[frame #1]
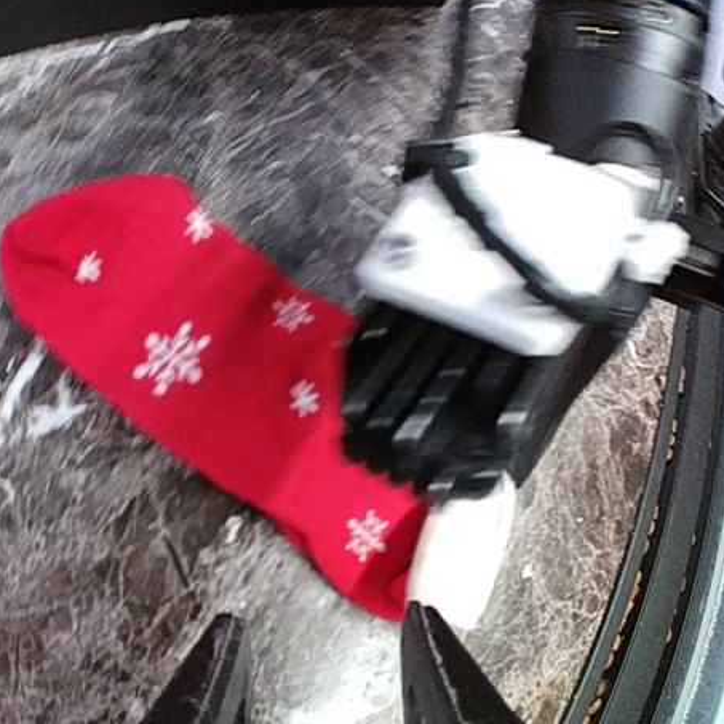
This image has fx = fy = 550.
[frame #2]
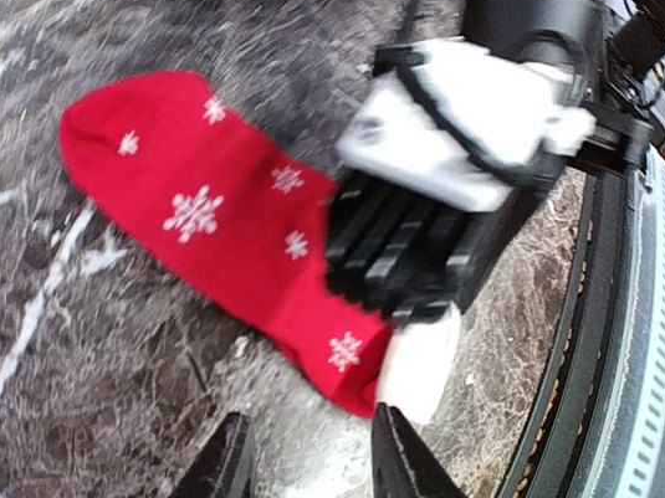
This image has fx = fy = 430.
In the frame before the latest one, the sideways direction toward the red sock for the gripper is left.
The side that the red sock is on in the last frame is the left.
